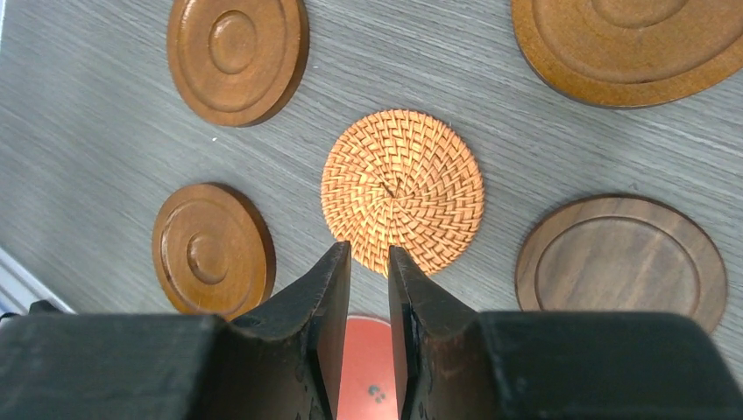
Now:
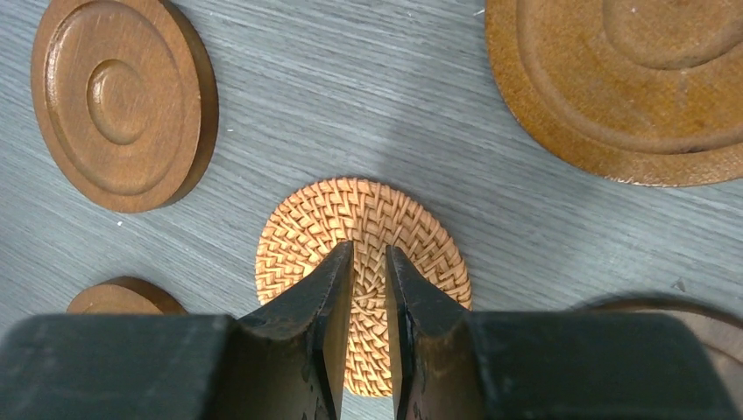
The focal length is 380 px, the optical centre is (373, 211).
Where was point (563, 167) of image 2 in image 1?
[558, 98]
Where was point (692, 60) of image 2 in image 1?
[647, 23]
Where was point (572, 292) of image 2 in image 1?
[558, 191]
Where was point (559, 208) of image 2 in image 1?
[553, 128]
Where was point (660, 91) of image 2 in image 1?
[625, 42]
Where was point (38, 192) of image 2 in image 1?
[151, 113]
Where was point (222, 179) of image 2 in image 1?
[303, 104]
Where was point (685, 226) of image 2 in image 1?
[640, 141]
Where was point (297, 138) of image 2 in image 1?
[366, 74]
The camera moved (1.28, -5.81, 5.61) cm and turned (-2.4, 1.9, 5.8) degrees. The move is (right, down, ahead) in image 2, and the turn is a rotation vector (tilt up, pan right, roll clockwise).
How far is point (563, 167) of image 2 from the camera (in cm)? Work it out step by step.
In image 1: (558, 98)
Lens distortion: small
With the camera's turn undone = (558, 98) rotated by (2.4, -1.9, -5.8) degrees = (532, 65)
Disparity in y = 65 - 167 = -102 px
Pixels from centre = 65 - 211 = -146 px
Depth = (focal length * move down - pixels from centre * move ahead) / disparity = (380 * (-5.81) - (-146) * 5.61) / (-102) = (-2207.8 - (-819.06)) / (-102) = -1388.74 / (-102) = 13.6 cm
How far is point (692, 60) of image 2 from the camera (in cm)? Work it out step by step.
In image 1: (647, 23)
Lens distortion: small
With the camera's turn undone = (647, 23) rotated by (2.4, -1.9, -5.8) degrees = (613, -19)
Disparity in x = 613 - 692 = -79 px
Pixels from centre = 613 - 373 = 240 px
Depth = (focal length * move right - pixels from centre * move ahead) / disparity = (380 * 1.28 - 240 * 5.61) / (-79) = (486.4 - 1346.4) / (-79) = -860 / (-79) = 10.9 cm
